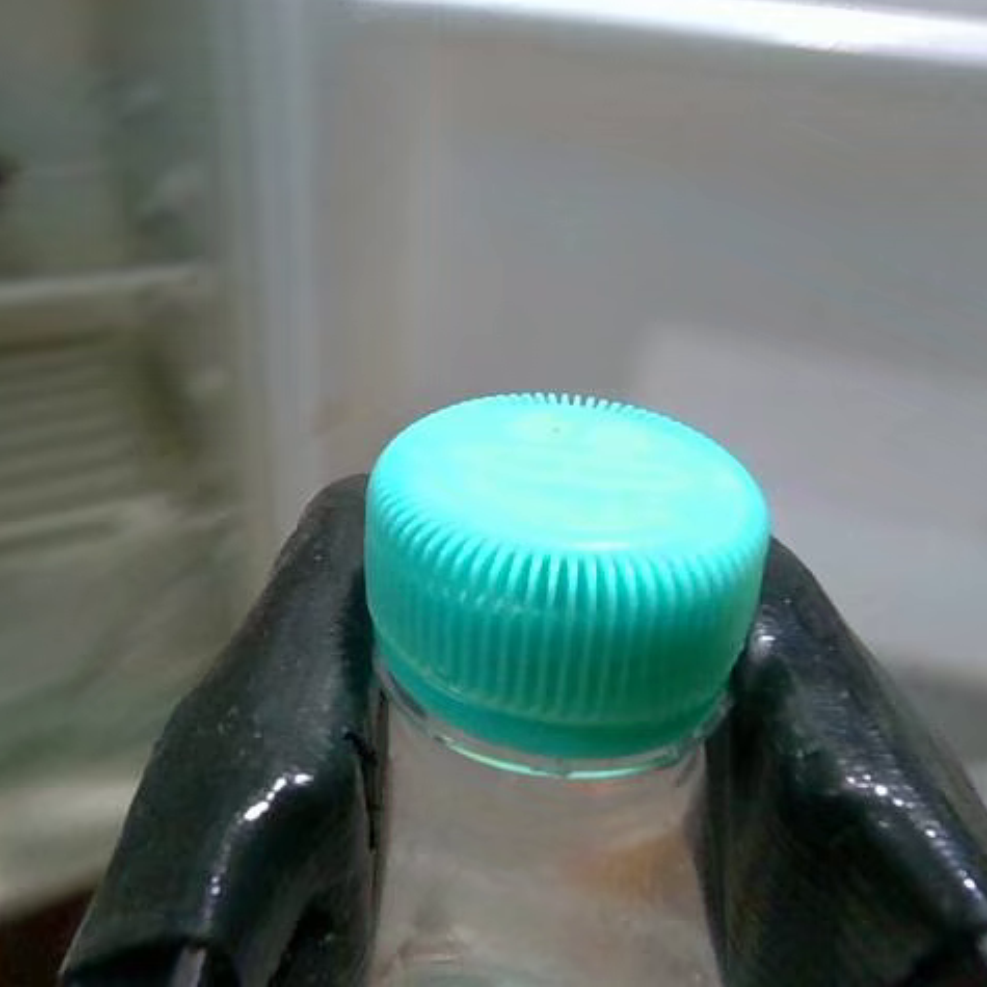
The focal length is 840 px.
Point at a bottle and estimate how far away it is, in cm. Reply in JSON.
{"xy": [557, 699], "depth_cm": 6.0}
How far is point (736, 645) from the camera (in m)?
0.066
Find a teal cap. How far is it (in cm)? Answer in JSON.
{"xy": [568, 562], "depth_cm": 5.8}
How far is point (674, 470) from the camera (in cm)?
6.7
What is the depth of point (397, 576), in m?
0.063
